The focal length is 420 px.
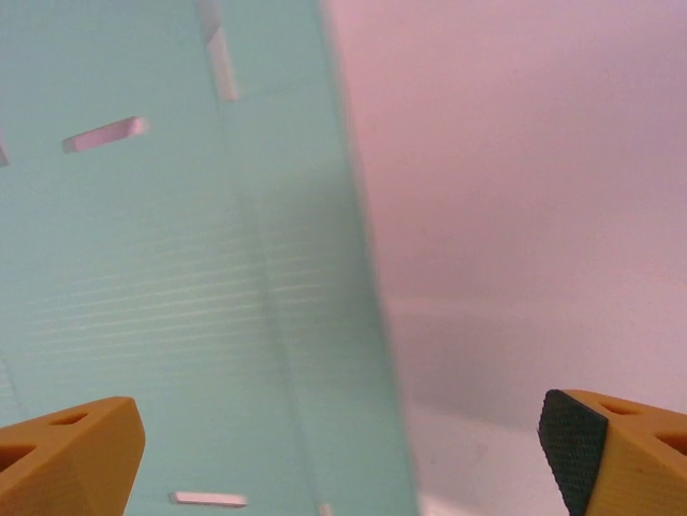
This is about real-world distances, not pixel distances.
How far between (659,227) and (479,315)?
0.103 meters

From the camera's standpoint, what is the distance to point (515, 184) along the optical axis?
244mm

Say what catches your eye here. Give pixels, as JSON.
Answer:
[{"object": "teal sheet", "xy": [162, 269]}]

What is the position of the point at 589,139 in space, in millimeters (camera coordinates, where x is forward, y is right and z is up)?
(231, 136, 65)

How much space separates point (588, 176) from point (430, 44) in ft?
0.398

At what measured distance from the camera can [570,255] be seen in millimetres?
234

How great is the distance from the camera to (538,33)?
233mm

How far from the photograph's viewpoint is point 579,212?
0.766 feet

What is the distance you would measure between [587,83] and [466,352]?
0.547ft

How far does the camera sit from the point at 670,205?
209mm

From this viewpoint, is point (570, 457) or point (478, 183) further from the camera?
point (478, 183)

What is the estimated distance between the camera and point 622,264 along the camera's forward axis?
0.217 m

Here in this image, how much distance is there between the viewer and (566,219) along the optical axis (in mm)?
237

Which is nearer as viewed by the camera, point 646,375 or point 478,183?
point 646,375

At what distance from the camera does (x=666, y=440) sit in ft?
0.237

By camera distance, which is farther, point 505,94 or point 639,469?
point 505,94

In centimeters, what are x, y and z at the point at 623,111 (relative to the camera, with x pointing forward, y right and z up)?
(22.4, 15.0, 7.9)

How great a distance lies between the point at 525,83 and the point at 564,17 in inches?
1.55
